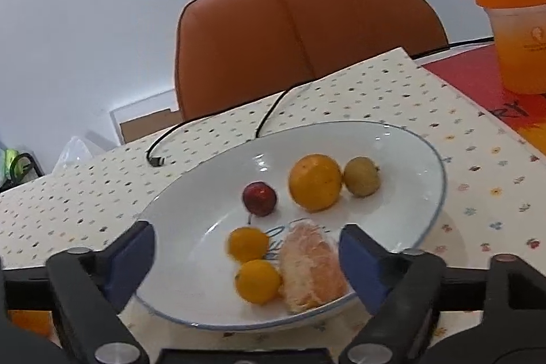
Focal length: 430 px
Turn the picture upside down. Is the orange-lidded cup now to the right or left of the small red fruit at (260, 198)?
left
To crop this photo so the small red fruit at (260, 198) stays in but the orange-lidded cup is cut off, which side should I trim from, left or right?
right
